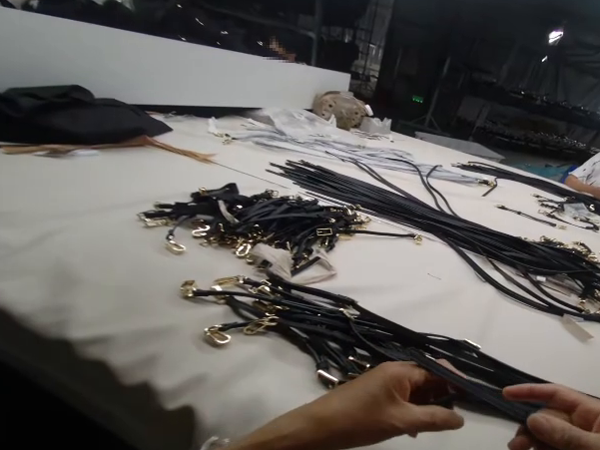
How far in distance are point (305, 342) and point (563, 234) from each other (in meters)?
0.909

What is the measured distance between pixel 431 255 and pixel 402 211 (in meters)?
0.220

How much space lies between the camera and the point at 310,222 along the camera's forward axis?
69.0 cm

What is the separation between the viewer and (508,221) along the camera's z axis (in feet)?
2.715

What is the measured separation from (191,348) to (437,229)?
57.3cm

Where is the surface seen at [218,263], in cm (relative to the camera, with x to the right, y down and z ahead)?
(-12.7, 8.8, 60.7)

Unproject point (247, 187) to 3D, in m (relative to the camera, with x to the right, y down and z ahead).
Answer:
(-0.115, -0.119, 0.880)

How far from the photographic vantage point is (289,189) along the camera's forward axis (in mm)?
914

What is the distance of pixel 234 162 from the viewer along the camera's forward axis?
3.456 ft

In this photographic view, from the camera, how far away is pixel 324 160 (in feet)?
3.911

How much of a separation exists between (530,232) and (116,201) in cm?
99.7

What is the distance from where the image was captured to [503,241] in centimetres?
64.2

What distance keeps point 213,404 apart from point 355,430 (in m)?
0.207

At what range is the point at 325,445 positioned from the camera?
218mm

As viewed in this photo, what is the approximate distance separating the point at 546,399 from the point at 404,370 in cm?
13.9

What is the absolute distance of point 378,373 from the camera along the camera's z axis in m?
0.237

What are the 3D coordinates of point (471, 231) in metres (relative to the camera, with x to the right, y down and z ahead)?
(0.413, 0.017, 0.689)

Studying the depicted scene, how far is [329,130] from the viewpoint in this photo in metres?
1.622
